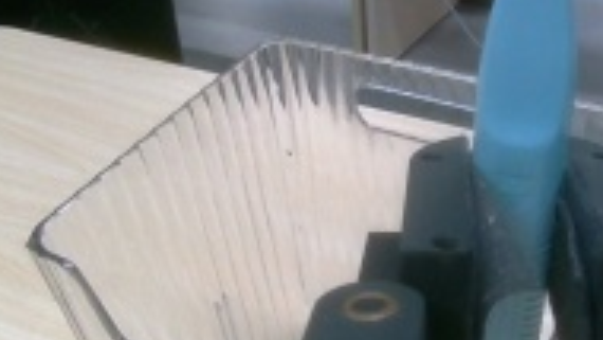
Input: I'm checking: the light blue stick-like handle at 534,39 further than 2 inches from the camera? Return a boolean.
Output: True
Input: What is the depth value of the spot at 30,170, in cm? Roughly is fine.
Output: 38 centimeters or so.
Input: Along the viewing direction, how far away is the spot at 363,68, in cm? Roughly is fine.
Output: I'd say 19 centimeters.
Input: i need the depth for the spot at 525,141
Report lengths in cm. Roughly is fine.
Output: The spot at 525,141 sits about 8 centimeters away.
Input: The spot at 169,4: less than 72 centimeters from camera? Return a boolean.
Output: False
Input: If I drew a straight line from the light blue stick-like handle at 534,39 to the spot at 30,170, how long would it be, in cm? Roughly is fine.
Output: Straight line: 34 centimeters.
